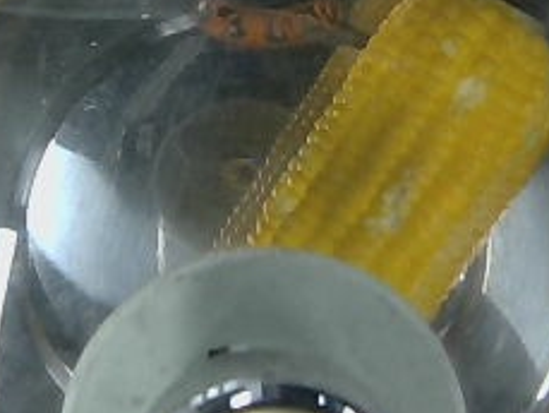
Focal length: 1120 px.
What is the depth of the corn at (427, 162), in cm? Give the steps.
Physical size ≈ 5.1 cm
Edge pixels: (314, 89), (501, 210)
Apparent size = √((501 − 314)² + (210 − 89)²) = 223 px
Distance = focal length × physical size / apparent size = 1120 × 5.1 / 223 = 25.6 cm
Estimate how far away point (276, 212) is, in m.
0.254
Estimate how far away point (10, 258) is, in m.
0.307
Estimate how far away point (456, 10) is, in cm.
25.2
